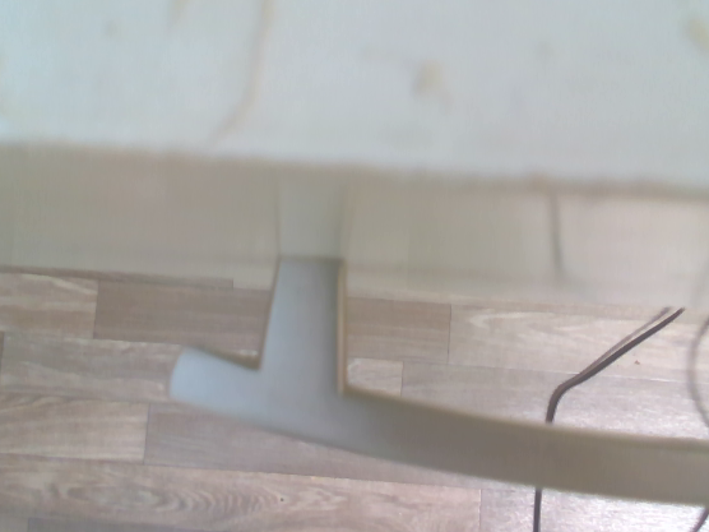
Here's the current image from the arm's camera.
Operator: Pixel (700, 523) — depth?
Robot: It's roughly 33.3 in from the lens.
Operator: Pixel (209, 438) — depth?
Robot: It's roughly 33.9 in from the lens.
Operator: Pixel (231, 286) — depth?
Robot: It's roughly 34.2 in from the lens.
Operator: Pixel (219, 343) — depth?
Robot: It's roughly 34.0 in from the lens.
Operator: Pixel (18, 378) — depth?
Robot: It's roughly 34.2 in from the lens.
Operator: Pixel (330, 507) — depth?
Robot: It's roughly 33.6 in from the lens.
